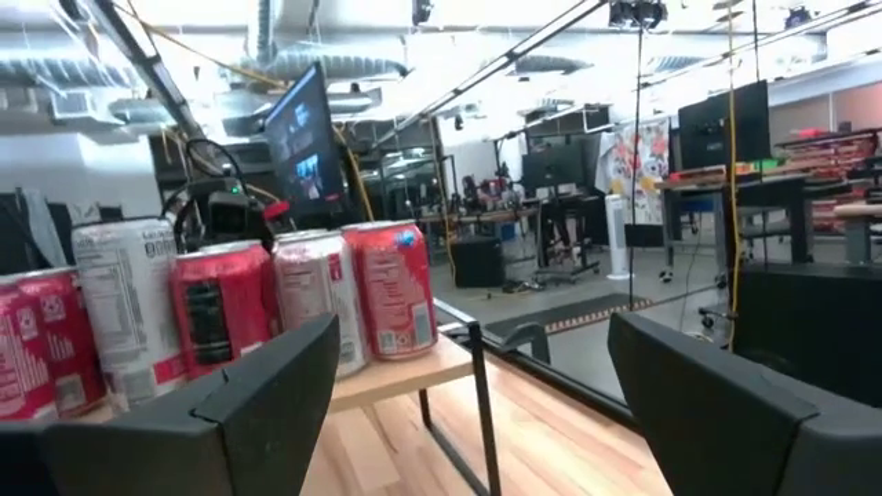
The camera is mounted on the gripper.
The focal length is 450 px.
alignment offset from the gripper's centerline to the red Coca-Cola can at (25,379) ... left: 27.9 cm, down: 12.4 cm
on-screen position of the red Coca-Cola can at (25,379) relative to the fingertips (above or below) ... below
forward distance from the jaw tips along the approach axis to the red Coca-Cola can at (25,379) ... 14.3 cm
